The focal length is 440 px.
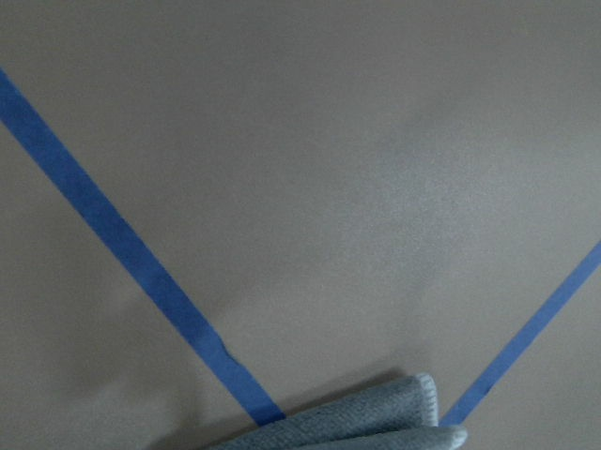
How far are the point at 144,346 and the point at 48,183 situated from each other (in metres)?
0.066

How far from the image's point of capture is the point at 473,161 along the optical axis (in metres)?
0.203

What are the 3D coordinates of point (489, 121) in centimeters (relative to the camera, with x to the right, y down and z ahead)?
(8.9, -5.0, 20.5)

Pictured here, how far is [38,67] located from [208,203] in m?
0.071

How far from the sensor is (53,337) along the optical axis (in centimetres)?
14.8

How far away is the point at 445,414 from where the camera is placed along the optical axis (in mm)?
203

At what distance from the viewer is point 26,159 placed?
144 millimetres

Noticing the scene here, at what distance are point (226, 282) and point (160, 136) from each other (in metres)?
0.059

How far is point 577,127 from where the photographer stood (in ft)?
0.734

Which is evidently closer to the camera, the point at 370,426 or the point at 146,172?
the point at 146,172

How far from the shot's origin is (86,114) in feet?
0.489

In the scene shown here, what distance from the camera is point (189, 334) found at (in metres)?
0.163

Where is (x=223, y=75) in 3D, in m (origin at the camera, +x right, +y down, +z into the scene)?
(-0.029, -0.057, 0.164)

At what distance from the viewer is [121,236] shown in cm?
15.4

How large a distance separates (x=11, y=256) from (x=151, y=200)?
48 millimetres

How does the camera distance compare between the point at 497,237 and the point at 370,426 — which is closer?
the point at 370,426

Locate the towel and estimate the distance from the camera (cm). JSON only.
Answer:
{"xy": [376, 427], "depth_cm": 18.2}

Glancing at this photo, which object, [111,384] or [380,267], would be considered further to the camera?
[380,267]
